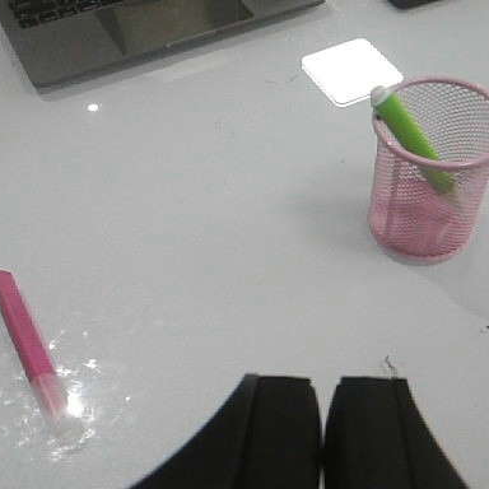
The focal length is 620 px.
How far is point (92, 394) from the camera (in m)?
0.391
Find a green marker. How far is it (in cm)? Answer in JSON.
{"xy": [390, 107], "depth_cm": 38.9}
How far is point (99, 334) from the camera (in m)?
0.416
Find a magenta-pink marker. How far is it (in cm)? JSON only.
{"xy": [33, 353], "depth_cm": 39.5}
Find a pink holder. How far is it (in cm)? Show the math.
Location: (420, 223)
Endpoints: (435, 262), (443, 78)
Apparent size = √((443 − 435)² + (262 − 78)²) = 184 px
True size ≈ 12.6 cm
Distance from the camera = focal length × true size ÷ apparent size = 620 × 12.6 ÷ 184 = 42.5 cm
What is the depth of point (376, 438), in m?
0.095
